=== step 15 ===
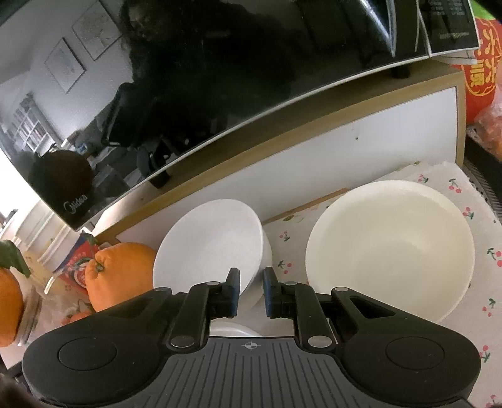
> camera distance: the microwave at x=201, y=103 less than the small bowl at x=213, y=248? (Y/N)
Y.
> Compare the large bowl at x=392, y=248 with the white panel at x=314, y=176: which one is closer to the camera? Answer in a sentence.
Of the large bowl at x=392, y=248 and the white panel at x=314, y=176, the shallower in depth is the large bowl.
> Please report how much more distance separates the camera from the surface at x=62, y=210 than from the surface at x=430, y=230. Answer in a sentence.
The offset in depth of the surface at x=62, y=210 relative to the surface at x=430, y=230 is 46 mm.
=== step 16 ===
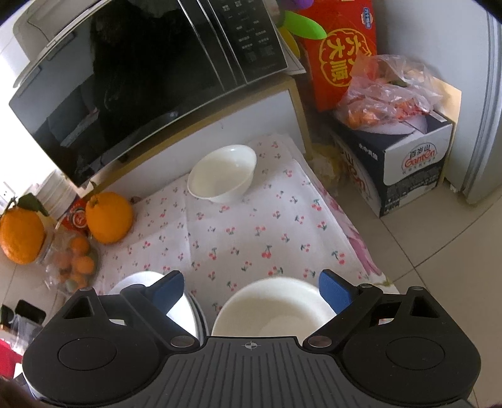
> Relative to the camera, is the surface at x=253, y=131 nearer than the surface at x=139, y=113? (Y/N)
N.
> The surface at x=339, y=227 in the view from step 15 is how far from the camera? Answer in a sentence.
The range from the camera to the surface at x=339, y=227 in the view from step 15 is 168 mm.
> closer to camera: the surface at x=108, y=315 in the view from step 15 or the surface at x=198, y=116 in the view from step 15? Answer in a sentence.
Looking at the surface at x=108, y=315 in the view from step 15 and the surface at x=198, y=116 in the view from step 15, the camera sits closer to the surface at x=108, y=315 in the view from step 15.
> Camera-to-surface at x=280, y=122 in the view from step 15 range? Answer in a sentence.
The surface at x=280, y=122 in the view from step 15 has a depth from the camera of 215 mm.
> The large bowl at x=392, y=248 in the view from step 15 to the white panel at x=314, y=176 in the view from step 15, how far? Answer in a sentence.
The large bowl at x=392, y=248 in the view from step 15 and the white panel at x=314, y=176 in the view from step 15 sit about 107 mm from each other.
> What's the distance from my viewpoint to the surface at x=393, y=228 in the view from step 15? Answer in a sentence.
The depth at the surface at x=393, y=228 in the view from step 15 is 166 mm.
